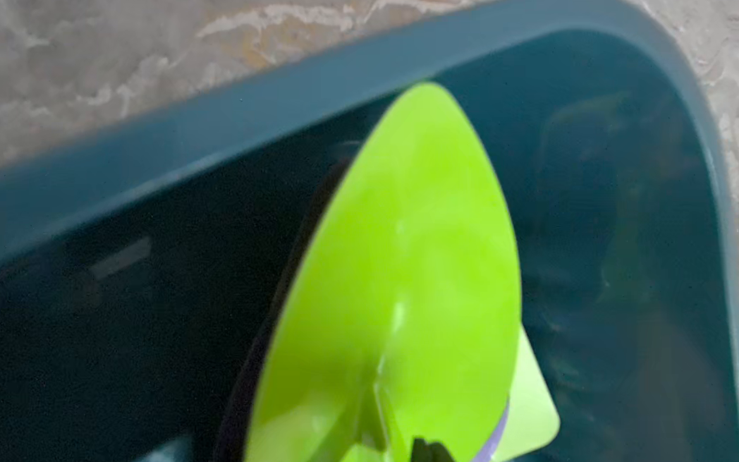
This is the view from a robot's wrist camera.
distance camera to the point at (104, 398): 96 millimeters.
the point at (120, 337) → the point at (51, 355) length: 12 millimeters.
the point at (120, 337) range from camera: 95 millimeters.
